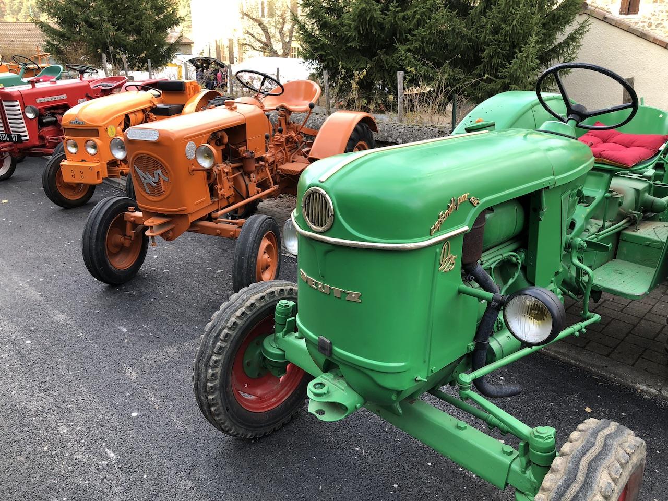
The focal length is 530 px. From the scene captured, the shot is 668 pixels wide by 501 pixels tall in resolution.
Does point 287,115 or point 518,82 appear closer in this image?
point 287,115

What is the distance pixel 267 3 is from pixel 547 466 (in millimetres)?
28391

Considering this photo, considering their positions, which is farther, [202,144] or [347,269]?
[202,144]

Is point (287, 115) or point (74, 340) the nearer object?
point (74, 340)

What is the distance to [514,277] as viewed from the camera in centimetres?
226

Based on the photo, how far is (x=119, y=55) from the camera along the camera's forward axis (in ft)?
54.2

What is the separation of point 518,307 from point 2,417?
2.75m

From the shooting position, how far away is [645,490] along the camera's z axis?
2.33 meters

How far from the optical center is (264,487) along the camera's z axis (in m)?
2.36

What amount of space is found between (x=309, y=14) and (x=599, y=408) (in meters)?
7.94

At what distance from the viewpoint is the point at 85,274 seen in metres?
4.80

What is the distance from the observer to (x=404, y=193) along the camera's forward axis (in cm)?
164

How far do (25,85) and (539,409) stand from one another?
8.63m

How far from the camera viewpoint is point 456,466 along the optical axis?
2492mm

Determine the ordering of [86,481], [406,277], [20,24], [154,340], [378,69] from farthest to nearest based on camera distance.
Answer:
[20,24]
[378,69]
[154,340]
[86,481]
[406,277]

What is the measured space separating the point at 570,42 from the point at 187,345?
25.5ft

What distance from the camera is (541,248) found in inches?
91.1

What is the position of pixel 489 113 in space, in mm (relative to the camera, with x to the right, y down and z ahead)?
(938, -825, 3172)

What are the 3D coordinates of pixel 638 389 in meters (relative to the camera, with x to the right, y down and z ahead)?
(1.78, 0.81, 3.08)

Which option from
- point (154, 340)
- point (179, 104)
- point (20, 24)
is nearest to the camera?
point (154, 340)

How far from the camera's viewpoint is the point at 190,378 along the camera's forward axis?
3.20 meters

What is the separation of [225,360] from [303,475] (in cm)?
65

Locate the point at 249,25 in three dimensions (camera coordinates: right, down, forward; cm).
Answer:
(-441, -1169, 2739)
